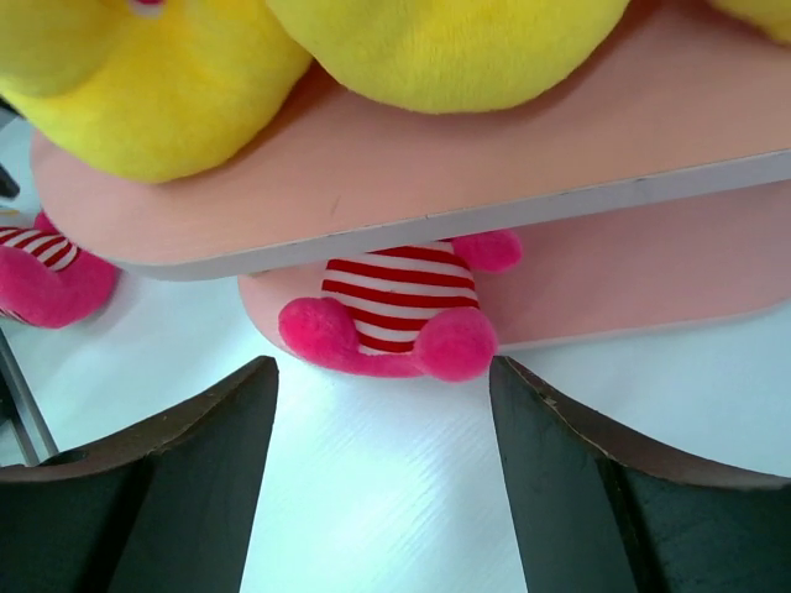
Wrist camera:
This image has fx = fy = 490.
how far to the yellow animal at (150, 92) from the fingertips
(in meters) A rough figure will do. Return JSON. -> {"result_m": 0.10}
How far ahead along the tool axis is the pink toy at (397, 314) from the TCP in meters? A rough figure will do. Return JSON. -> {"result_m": 0.08}
